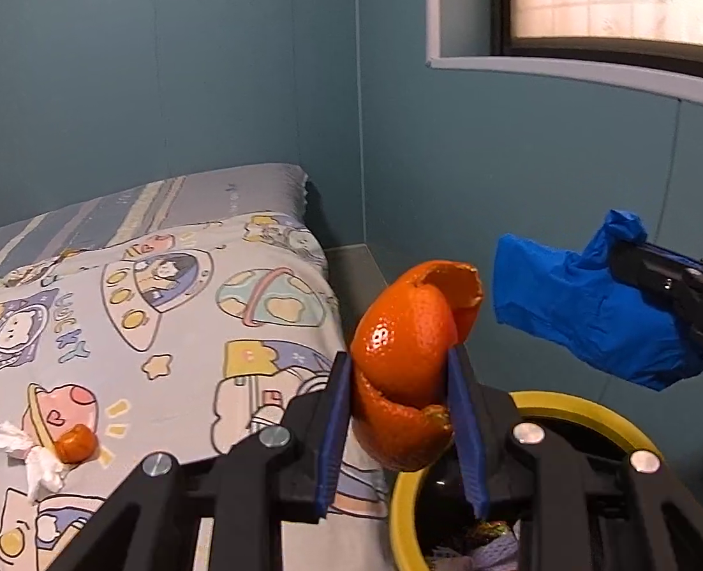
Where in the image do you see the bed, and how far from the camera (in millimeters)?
[143,316], 594 millimeters

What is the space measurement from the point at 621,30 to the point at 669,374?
0.624m

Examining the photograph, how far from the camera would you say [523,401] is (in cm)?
37.4

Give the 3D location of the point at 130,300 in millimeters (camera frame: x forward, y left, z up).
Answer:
(639, 408, -33)

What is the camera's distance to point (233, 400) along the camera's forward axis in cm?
42.9

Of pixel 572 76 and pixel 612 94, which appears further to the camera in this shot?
pixel 572 76

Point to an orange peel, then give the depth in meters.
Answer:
(408,348), 0.114 meters

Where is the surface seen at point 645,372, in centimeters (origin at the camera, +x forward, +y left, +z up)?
(14.4, -13.7, -4.4)

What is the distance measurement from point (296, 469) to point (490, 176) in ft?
2.230

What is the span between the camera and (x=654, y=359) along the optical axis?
14.0cm

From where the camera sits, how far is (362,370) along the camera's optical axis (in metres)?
0.117

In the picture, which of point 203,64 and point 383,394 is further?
point 203,64

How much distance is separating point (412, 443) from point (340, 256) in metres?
1.745

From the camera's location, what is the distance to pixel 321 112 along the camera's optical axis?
1.576 meters

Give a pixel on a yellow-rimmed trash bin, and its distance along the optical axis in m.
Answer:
(574, 402), 0.357 m

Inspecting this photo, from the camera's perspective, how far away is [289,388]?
1.480 feet

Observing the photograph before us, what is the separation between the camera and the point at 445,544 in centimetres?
42.2

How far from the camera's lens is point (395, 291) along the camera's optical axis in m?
0.129

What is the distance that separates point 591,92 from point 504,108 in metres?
0.210

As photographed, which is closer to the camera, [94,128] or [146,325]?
[146,325]
